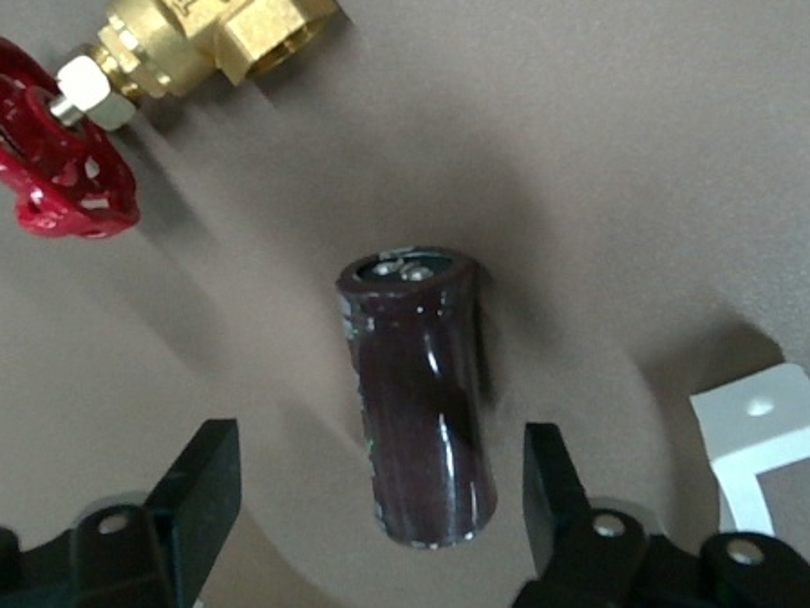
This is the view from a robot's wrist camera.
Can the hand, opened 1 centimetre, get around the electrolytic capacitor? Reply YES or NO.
NO.
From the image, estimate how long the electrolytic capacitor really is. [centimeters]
~6 centimetres.
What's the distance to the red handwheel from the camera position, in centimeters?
~14 centimetres.
